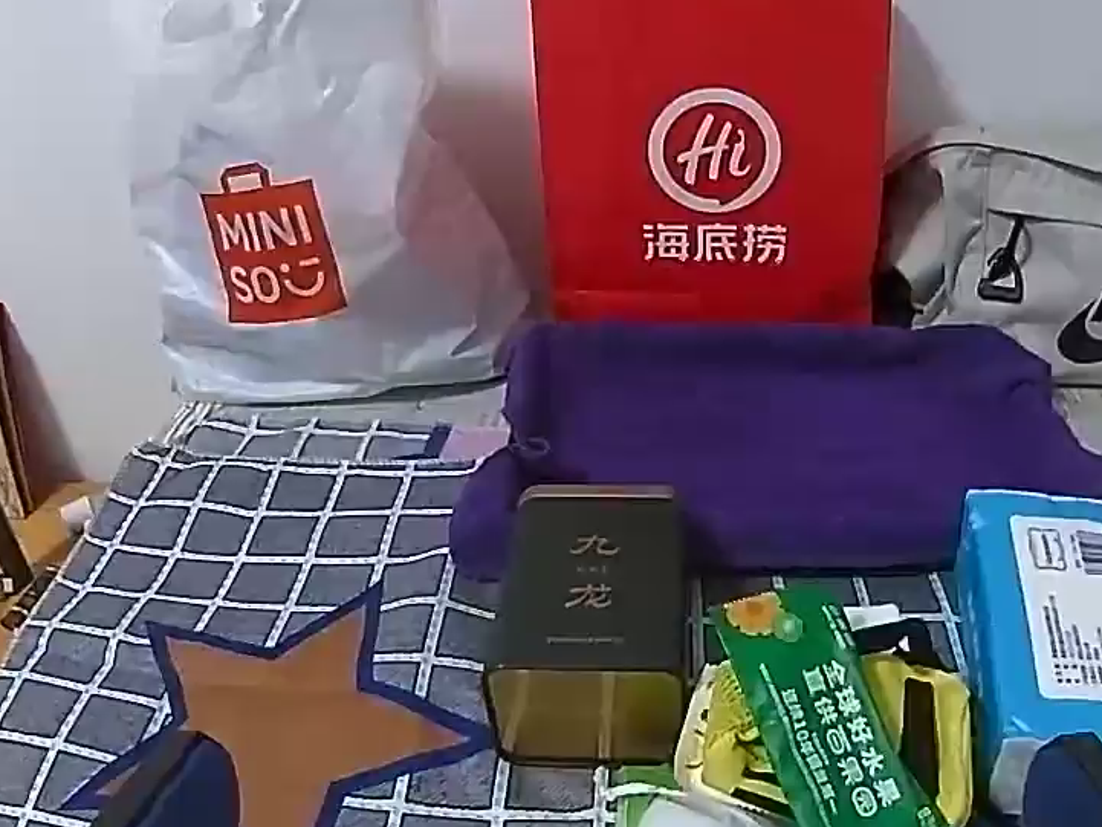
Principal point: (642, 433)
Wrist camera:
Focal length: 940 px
Query: Please provide the camera-relative position of the blue tissue pack as an (x, y, z) triple in millimetres, using the convention x right, y down, z forward.
Result: (190, 69, 367)
Query: I need the 3D location of the yellow pouch in the camera's coordinate frame (x right, y down, z forward). What is it in millimetres?
Result: (117, 93, 345)
Query: I need the 3D location of the brown star in the camera's coordinate frame (x right, y down, z forward). What is it in millimetres?
Result: (-152, 118, 396)
